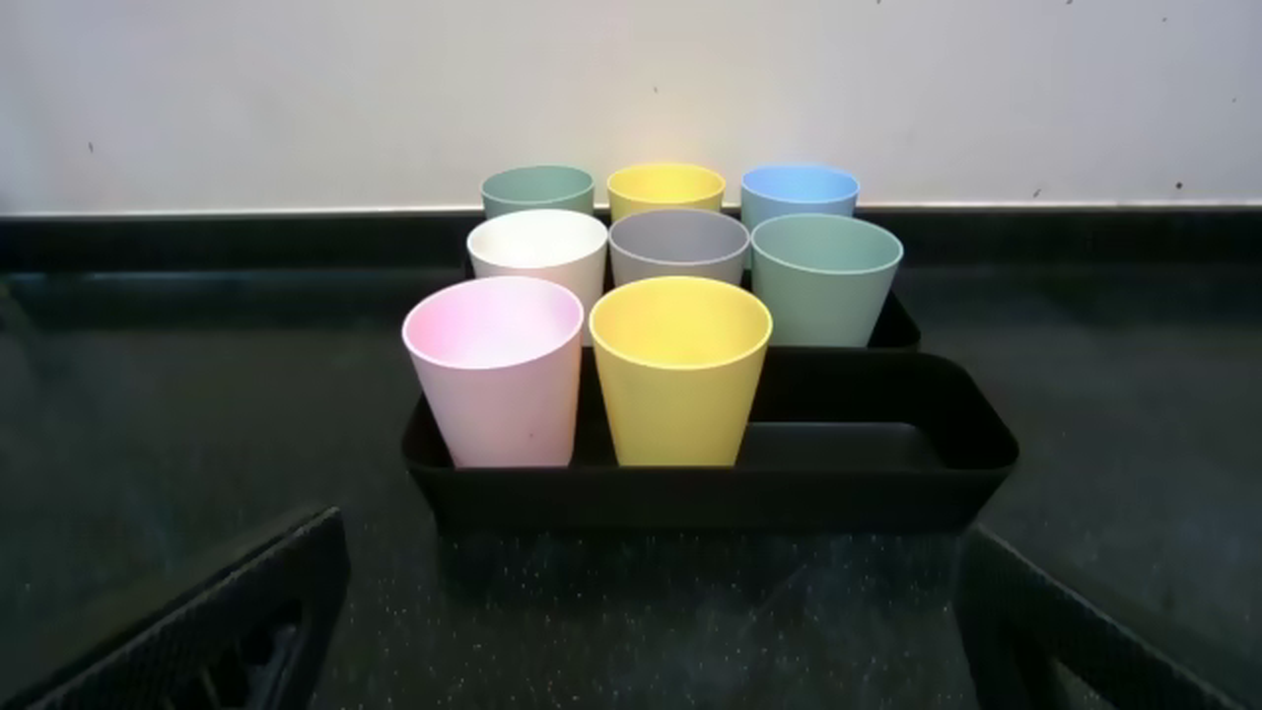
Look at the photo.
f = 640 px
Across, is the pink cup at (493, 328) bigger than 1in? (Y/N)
Y.

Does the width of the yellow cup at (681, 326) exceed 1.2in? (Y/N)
Y.

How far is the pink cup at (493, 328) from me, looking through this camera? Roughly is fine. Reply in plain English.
About 12in from the camera.

